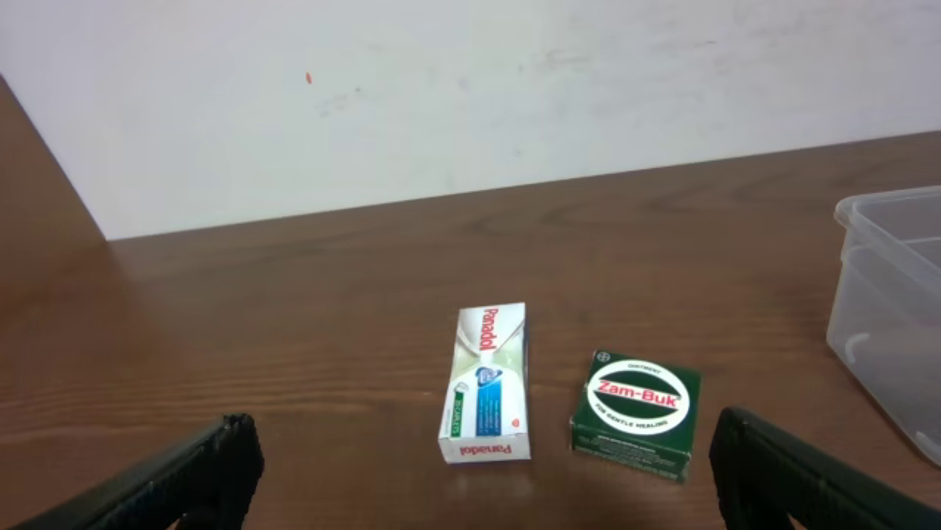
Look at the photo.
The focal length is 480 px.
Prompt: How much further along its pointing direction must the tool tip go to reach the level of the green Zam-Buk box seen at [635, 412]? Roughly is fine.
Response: The green Zam-Buk box seen at [635, 412]: 0.13 metres.

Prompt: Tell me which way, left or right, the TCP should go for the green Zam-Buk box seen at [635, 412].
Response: The green Zam-Buk box seen at [635, 412]? right.

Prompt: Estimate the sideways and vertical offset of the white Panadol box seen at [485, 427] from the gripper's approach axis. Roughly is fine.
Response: To line the gripper up with the white Panadol box seen at [485, 427] in its own frame, it should move 0.01 metres right and 0.13 metres down.

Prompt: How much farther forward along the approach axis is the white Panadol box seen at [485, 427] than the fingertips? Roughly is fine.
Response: The white Panadol box seen at [485, 427] is 0.13 metres ahead.

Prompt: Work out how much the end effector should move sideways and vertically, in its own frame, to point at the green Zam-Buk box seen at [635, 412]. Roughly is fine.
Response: The sideways and vertical offset from the gripper's axis to the green Zam-Buk box seen at [635, 412] is 0.09 metres right and 0.12 metres down.

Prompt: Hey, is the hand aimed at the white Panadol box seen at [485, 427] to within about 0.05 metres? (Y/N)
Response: N

